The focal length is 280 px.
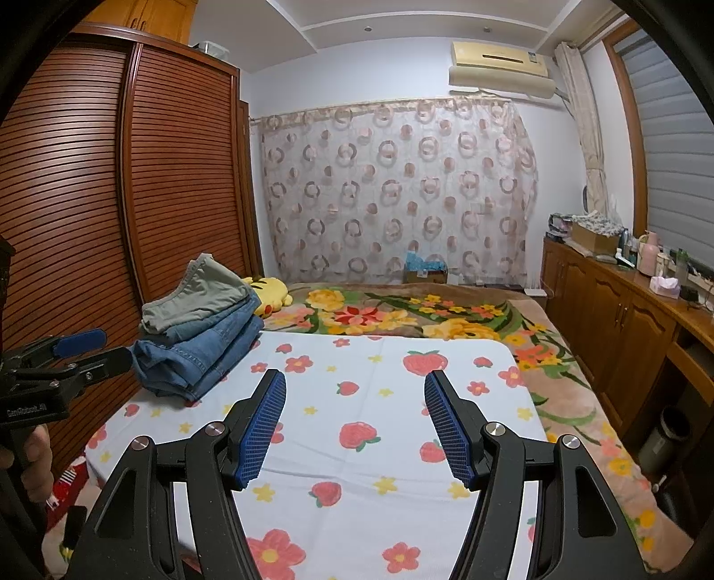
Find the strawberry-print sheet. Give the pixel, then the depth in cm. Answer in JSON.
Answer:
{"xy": [384, 464], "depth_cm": 30.0}

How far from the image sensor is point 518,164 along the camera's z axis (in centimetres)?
167.6

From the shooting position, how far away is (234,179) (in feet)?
3.88

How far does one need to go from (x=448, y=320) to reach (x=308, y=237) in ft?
4.90

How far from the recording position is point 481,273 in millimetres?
2044

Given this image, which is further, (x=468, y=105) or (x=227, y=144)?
(x=468, y=105)

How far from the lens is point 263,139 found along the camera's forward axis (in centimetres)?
205.7

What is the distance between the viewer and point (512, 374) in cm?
42.1

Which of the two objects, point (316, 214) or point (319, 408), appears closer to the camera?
point (319, 408)

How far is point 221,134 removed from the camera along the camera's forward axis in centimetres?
103.6

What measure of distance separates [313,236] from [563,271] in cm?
192.6

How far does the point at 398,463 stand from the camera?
0.30 metres

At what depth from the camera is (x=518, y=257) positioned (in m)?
1.91

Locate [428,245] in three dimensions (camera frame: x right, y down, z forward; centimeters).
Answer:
(60.4, -50.1, 210.2)

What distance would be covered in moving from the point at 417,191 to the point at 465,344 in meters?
1.76

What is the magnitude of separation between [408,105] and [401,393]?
7.071ft

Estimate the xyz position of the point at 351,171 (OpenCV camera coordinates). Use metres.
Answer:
(0.024, -1.066, 2.019)

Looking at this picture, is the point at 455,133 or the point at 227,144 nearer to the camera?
the point at 227,144
